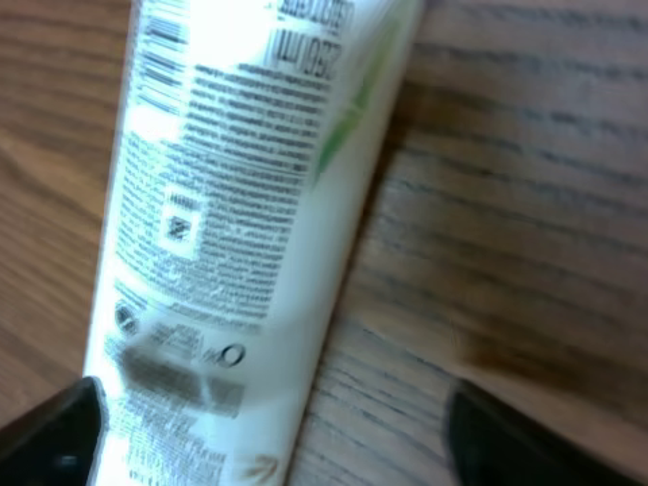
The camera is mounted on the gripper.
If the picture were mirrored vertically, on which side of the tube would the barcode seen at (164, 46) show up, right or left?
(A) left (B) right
A

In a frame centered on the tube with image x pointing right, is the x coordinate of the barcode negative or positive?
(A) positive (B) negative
B

